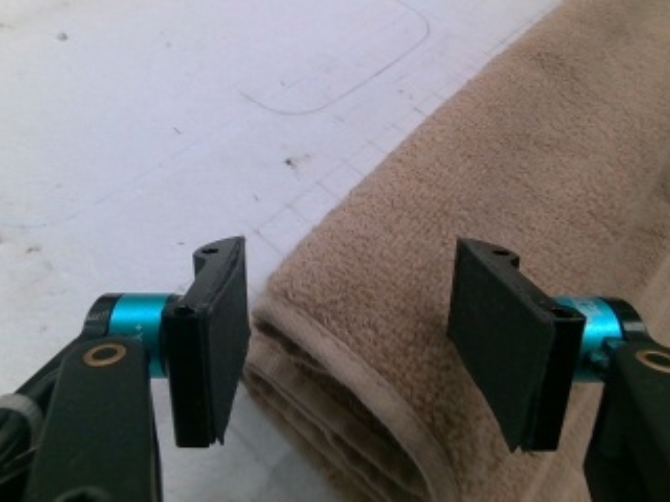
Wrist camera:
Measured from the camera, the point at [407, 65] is 27 cm away.
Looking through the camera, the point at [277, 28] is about 27 cm away.
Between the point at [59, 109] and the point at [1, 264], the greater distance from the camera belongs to the point at [59, 109].
